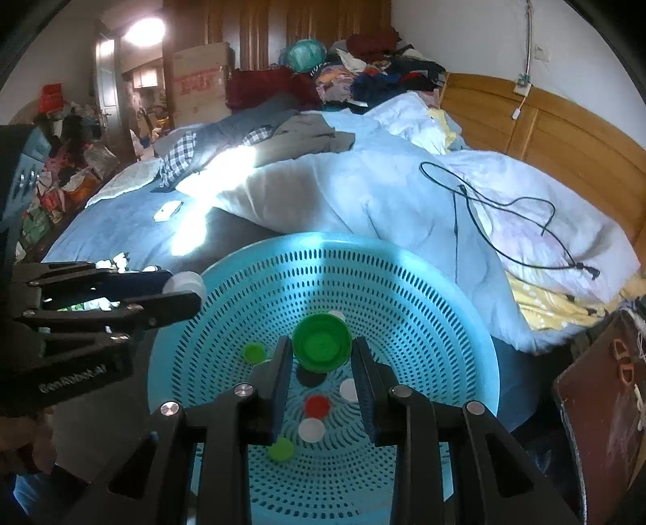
I'd like the distance from the camera to the green plastic cap at [321, 343]. (in cm) Roughly is fine.
12
How far is the cardboard box at [200, 81] from where the picture was taken? (in cm) Roughly is fine.
117
Between the spot at pixel [297, 319] and the spot at pixel [210, 276], which is at greater depth?
spot at pixel [297, 319]
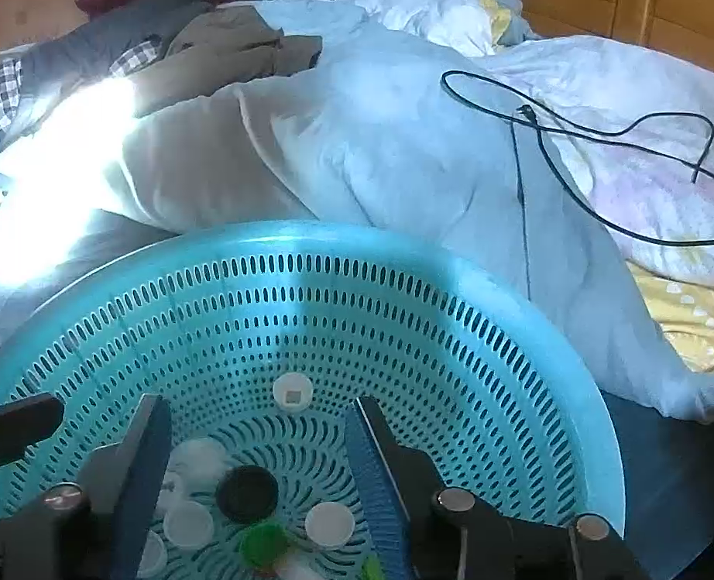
I'd like the distance from the camera to the spot at pixel [399, 104]. (in cm) Roughly is fine.
56
How far is the turquoise perforated basket at [263, 237] from where the picture was taken? (in cm) Roughly is fine.
34
Between the spot at pixel [582, 396] and the spot at pixel [520, 215], which is at greater depth?
spot at pixel [520, 215]
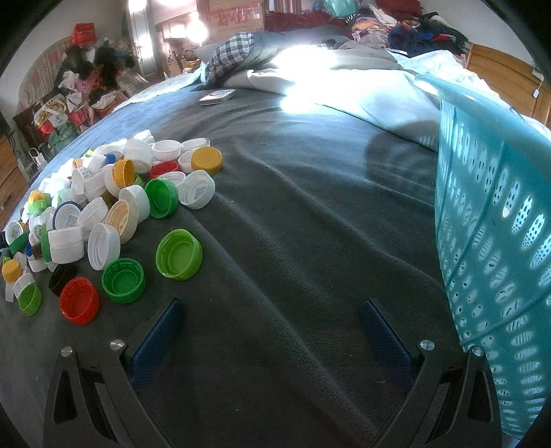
I'd like the distance from the camera to the dark green cap at [123, 280]. (in cm) Roughly is fine.
11
How far is the light green cap at [179, 254] from where the picture was taken? (in cm) Roughly is fine.
12
Between the spot at pixel [209, 205] and the spot at pixel [374, 126], which is at greater depth?
spot at pixel [374, 126]
